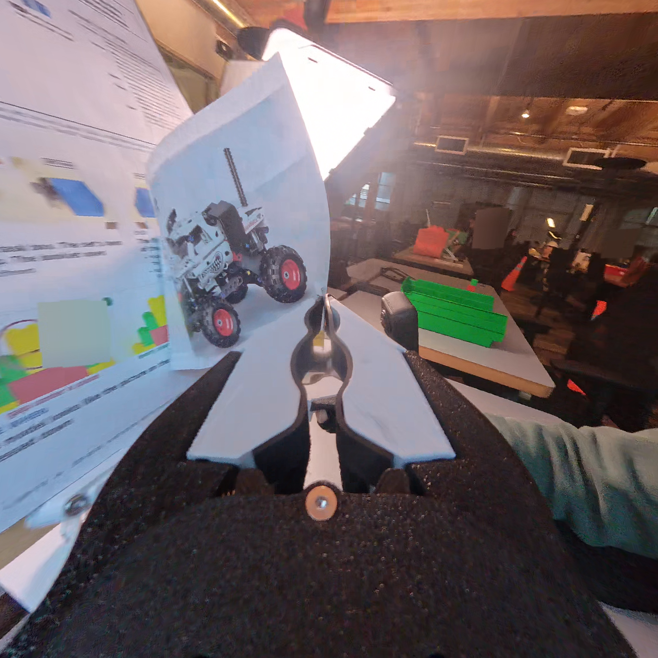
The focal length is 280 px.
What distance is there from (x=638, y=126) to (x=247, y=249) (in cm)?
759.8

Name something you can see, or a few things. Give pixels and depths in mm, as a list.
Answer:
- green bin (459, 313): 750 mm
- sleeve (587, 487): 334 mm
- large printed sheet (71, 178): 195 mm

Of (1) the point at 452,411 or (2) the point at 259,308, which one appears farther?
(2) the point at 259,308

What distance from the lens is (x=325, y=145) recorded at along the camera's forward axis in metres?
0.527

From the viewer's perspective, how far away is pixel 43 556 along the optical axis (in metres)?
0.263

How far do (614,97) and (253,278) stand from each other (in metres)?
4.538

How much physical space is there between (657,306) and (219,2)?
4.319m

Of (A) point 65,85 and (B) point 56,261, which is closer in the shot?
(B) point 56,261

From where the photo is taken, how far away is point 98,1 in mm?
264

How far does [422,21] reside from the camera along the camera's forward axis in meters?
3.174

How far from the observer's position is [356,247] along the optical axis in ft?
15.186

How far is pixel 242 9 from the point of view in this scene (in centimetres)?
309.5

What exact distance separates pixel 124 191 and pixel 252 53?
73.9 centimetres

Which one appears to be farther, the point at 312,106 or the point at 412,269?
the point at 412,269

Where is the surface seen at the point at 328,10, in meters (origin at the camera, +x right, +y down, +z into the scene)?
(-0.006, -3.617, 3.135)

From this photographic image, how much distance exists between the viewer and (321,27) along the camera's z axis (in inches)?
123.97

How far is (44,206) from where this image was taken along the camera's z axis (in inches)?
7.06

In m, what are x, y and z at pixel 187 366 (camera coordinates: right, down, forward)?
(-0.124, 0.033, 0.242)
